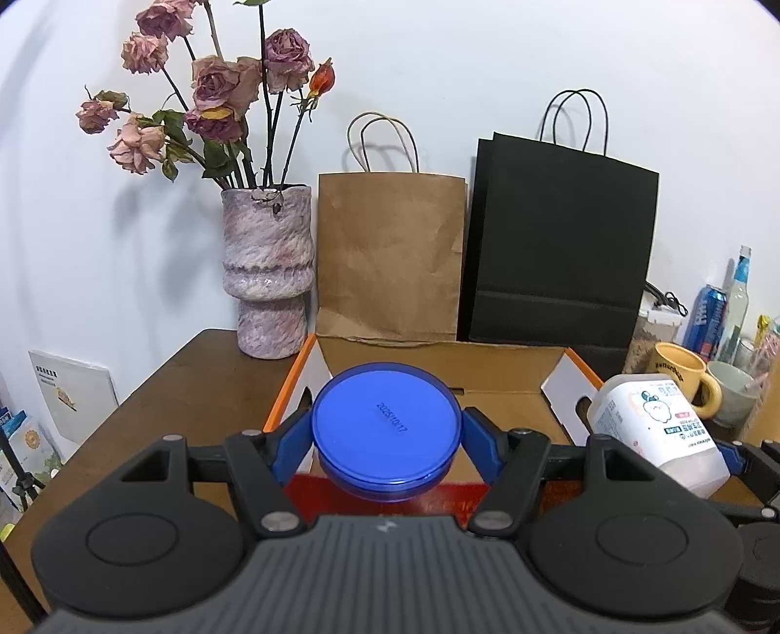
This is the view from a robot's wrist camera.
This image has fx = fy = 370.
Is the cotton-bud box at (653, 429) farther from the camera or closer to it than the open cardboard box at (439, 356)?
closer
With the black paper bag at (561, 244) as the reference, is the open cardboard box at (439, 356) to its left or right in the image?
left
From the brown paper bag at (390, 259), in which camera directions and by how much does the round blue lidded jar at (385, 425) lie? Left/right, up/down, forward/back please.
4 millimetres left, 131 millimetres down, 344 millimetres back
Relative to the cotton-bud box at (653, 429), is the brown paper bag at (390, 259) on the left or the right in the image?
left
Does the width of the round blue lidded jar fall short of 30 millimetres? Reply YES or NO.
NO
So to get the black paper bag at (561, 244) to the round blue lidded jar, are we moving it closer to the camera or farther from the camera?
closer
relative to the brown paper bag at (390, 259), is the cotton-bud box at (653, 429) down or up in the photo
down
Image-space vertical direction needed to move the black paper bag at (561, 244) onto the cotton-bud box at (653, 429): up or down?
down
